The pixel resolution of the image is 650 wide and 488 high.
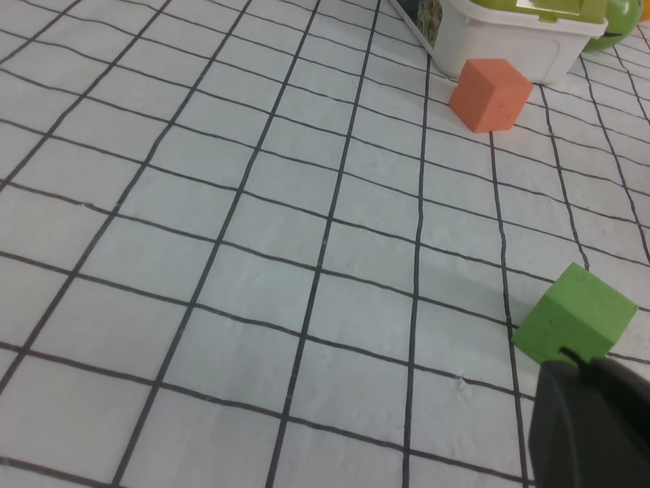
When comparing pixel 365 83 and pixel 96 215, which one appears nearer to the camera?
pixel 96 215

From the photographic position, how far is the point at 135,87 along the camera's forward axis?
351 mm

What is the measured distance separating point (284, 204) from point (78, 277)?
0.106 metres

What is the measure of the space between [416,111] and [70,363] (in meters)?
0.281

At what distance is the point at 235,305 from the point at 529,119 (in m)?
0.291

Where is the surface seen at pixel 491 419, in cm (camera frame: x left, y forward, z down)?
(-6.8, 24.9, 7.2)

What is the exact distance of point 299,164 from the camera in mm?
339

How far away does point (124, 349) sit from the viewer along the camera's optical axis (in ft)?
0.757

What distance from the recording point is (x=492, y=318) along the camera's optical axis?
0.290m

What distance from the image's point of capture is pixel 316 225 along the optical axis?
30.7cm

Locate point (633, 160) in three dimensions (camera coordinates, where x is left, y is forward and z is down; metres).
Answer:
(-0.225, 0.443, -0.061)

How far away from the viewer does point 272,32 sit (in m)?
0.442

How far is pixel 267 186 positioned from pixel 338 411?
13.2 centimetres

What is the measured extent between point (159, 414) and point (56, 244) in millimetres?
90

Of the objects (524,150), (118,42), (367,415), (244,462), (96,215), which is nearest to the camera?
(244,462)

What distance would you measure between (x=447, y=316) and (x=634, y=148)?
0.269 metres

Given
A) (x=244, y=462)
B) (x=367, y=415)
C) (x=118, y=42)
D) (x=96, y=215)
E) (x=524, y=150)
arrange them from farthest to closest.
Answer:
(x=524, y=150) > (x=118, y=42) > (x=96, y=215) > (x=367, y=415) > (x=244, y=462)

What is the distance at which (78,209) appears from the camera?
27.5 centimetres

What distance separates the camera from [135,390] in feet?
0.722

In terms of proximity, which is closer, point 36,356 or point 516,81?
point 36,356

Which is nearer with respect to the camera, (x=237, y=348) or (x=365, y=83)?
(x=237, y=348)

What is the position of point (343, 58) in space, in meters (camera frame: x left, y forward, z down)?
(-0.013, 0.442, -0.133)

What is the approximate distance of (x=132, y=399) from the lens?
0.217m
